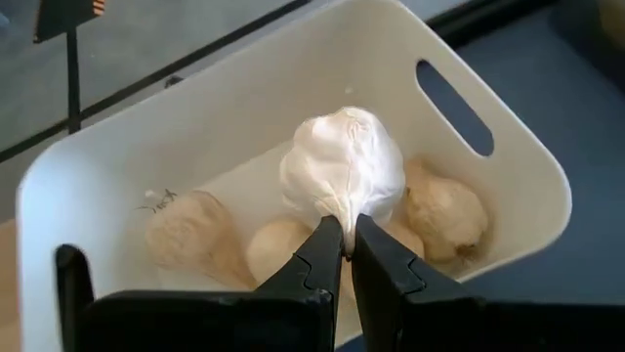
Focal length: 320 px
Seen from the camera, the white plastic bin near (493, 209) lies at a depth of 13.7 centimetres.
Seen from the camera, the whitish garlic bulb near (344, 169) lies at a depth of 11.3 centimetres.
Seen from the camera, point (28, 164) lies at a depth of 159.8 centimetres.
